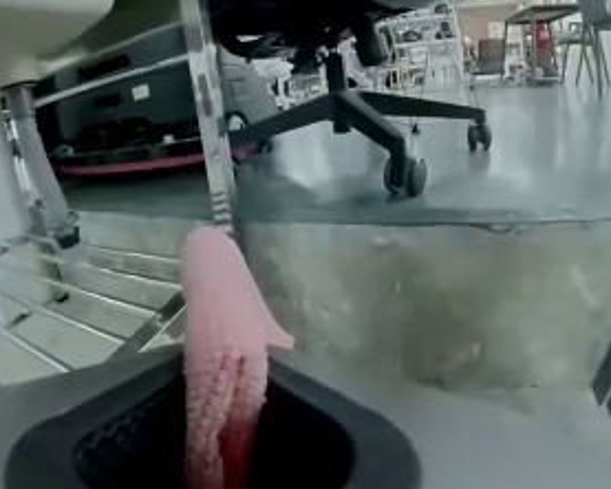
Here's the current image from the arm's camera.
Euclidean the surface at (448, 221)–the surface at (422, 296): 11.9 cm
the surface at (523, 221) distance from viewpoint: 42.0 cm
the surface at (523, 221)–the surface at (345, 338) distance: 32.5 cm
less depth (the surface at (102, 190) vs the surface at (448, 221)): the surface at (448, 221)
nearer to lens (the surface at (422, 296) / the surface at (195, 144)): the surface at (422, 296)
